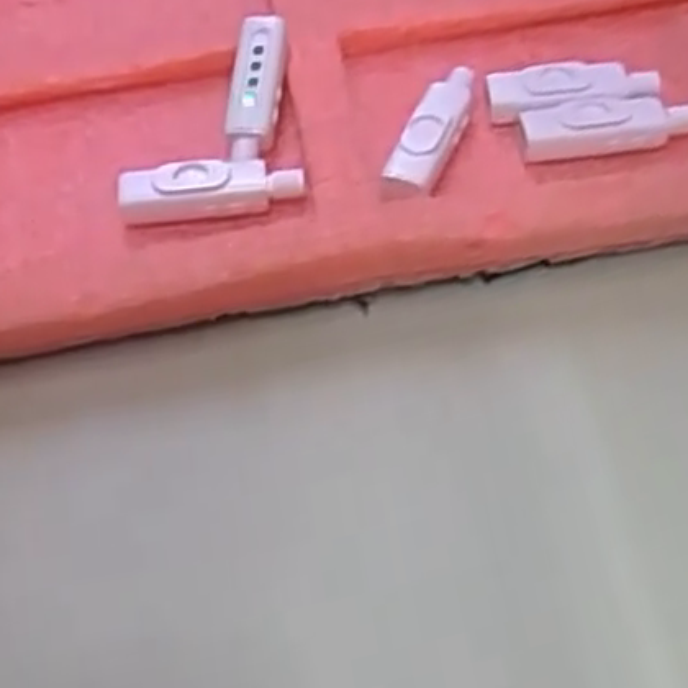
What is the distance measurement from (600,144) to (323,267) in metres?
0.098

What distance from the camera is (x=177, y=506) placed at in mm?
300

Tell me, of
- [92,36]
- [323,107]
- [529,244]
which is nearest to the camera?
[529,244]

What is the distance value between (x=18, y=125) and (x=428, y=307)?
15.1cm

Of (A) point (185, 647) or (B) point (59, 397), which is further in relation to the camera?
(B) point (59, 397)

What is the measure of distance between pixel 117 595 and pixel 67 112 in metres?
0.165

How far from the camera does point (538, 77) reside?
349 mm

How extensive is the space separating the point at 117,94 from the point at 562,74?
150mm

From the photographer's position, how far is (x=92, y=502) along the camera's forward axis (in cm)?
30.1

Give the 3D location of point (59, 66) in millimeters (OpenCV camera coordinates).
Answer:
(-98, -96, 370)

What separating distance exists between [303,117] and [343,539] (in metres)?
0.137

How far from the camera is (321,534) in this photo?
29.5 centimetres

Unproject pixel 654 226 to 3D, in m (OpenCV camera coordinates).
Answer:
(0.092, -0.035, 0.319)

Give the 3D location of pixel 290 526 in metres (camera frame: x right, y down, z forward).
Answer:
(-0.014, 0.049, 0.296)

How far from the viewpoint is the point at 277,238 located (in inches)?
12.23

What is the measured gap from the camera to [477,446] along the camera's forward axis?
11.92 inches

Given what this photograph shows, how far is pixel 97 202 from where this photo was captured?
337 millimetres

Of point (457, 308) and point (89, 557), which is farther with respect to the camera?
point (457, 308)

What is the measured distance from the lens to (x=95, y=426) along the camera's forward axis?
0.312 meters

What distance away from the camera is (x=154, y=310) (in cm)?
30.8

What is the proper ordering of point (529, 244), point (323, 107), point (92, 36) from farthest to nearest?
point (92, 36), point (323, 107), point (529, 244)

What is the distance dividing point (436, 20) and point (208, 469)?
0.589ft

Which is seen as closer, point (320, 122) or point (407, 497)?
point (407, 497)
